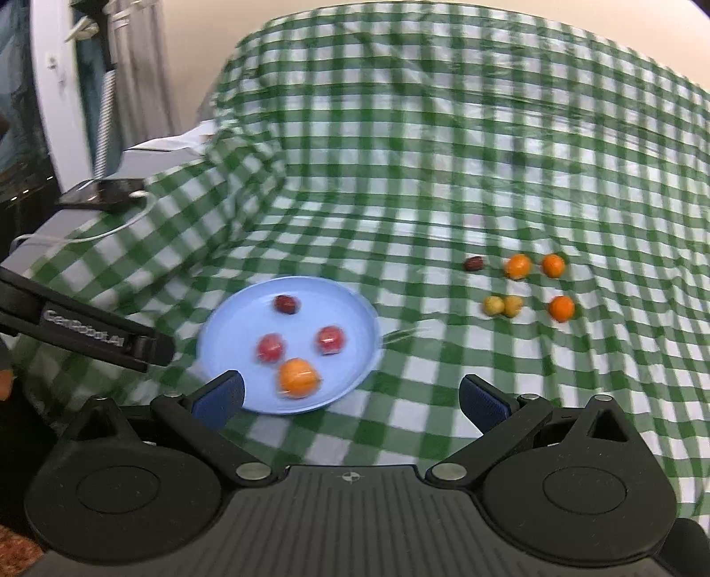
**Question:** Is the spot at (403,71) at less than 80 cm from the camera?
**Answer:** yep

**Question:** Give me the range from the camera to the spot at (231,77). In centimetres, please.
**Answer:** 60.3

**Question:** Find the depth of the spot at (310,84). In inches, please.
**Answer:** 22.4

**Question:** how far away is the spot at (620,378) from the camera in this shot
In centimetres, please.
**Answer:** 28.9

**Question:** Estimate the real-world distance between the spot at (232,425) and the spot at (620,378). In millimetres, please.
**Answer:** 432

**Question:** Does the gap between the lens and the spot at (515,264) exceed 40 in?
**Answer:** nope

